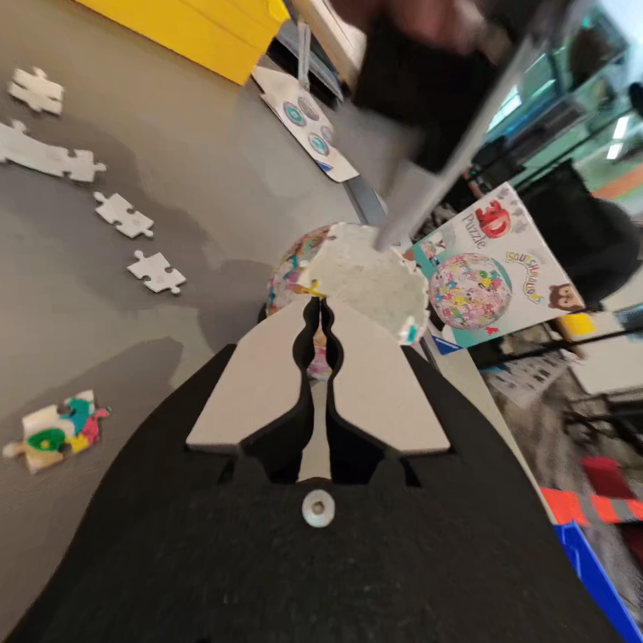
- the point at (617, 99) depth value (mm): 4153
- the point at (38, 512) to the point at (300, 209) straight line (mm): 355
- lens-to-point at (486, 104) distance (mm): 83
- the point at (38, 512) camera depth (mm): 124
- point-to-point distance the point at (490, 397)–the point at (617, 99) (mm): 6613
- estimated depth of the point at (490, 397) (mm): 521
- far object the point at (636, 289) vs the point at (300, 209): point at (636, 289)
